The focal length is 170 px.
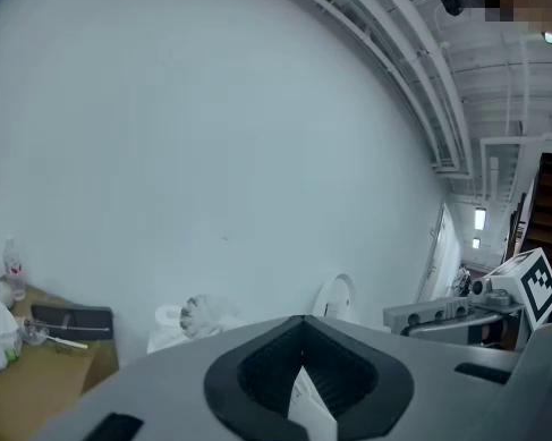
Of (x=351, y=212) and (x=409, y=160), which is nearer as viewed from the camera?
(x=351, y=212)

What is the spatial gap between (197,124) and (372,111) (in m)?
1.148

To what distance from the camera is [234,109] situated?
2.120 feet

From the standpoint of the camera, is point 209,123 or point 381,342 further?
point 209,123

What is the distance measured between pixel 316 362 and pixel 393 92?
190.3 cm

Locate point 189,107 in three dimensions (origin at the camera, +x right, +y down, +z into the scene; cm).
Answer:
(-33.6, -43.0, 57.2)

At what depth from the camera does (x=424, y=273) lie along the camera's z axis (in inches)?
75.71

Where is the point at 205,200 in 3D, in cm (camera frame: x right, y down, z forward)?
(-26.9, -7.9, 64.4)

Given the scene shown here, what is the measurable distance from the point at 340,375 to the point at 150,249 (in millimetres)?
706

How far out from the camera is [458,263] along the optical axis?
2964 millimetres

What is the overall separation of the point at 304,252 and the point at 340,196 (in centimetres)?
39.1

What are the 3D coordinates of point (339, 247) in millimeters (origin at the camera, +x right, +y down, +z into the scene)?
(384, 165, 984)

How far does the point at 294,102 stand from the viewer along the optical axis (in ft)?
2.484

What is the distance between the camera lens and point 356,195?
1009mm

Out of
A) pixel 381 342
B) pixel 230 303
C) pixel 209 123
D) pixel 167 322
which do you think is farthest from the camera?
pixel 230 303

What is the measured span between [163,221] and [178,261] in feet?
0.517

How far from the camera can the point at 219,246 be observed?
68.2 cm

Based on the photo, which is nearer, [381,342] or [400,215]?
[381,342]

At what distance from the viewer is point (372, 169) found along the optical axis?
41.86 inches

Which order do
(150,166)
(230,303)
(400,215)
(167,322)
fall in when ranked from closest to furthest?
(167,322)
(150,166)
(230,303)
(400,215)

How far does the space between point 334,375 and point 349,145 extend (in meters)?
1.113

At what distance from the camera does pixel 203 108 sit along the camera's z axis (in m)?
0.596

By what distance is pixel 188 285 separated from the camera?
0.635 m
